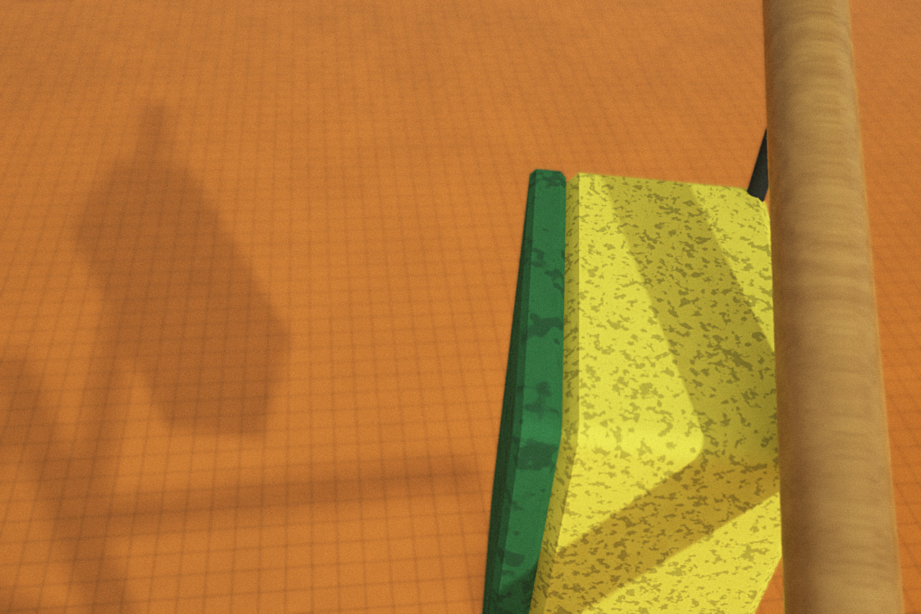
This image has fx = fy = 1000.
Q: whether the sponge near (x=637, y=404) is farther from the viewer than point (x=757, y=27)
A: no
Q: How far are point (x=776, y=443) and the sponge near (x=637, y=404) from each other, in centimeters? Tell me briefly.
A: The estimated distance from the sponge near (x=637, y=404) to point (x=776, y=443) is 1.7 cm.
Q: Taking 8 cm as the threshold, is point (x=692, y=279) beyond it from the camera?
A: yes
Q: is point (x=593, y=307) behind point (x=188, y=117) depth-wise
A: no
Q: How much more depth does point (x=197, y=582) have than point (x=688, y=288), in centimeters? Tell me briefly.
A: Along the optical axis, point (x=197, y=582) is offset behind point (x=688, y=288) by 24.1 cm.
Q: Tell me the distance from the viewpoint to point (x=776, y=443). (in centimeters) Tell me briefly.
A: Point (x=776, y=443) lies at roughly 12.2 cm from the camera.
